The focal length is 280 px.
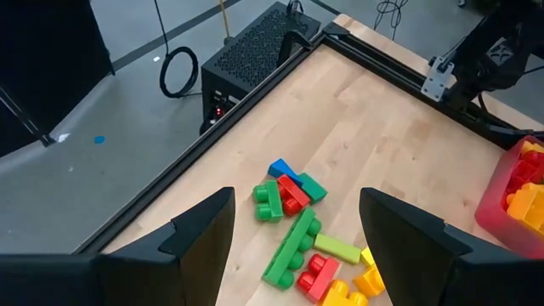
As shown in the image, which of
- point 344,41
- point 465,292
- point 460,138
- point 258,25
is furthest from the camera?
point 258,25

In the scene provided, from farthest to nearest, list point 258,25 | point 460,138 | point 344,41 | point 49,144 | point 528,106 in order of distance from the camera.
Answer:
point 528,106
point 49,144
point 258,25
point 344,41
point 460,138

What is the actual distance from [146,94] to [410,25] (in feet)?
7.849

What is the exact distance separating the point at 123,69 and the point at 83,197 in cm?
80.5

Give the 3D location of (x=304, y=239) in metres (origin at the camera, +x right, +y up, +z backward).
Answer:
(0.047, -0.129, -0.426)

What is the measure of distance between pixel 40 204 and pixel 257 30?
1176 mm

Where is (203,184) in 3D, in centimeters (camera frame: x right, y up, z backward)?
(-11.9, -4.7, -46.4)

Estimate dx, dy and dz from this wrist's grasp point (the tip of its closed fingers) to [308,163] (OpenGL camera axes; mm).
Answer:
(55, 4, -418)

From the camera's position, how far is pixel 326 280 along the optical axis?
0.394 m

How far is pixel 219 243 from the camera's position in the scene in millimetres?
85

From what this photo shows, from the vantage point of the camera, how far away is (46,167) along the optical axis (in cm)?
123.5

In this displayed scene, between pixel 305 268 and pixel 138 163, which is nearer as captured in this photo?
pixel 305 268

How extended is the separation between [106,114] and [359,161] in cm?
139.0

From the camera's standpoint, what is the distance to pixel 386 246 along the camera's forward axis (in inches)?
3.45

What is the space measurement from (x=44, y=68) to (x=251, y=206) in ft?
4.118

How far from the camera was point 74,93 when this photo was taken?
53.51 inches

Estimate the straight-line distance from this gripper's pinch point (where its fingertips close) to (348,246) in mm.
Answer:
373

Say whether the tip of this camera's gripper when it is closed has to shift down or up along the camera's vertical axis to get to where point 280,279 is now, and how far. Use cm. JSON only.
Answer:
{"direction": "down", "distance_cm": 15.6}

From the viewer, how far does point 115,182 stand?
1262 millimetres

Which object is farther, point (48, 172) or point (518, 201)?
point (48, 172)

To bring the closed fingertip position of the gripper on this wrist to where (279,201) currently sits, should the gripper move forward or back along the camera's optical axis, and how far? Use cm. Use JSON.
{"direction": "forward", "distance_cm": 33.3}

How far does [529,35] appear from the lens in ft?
1.680

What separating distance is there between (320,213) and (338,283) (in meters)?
0.118

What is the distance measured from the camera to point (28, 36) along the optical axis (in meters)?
1.049

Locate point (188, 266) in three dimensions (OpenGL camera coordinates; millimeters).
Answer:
(-20, -26, -64)

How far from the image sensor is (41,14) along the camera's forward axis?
106.4 cm

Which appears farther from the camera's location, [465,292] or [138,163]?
[138,163]
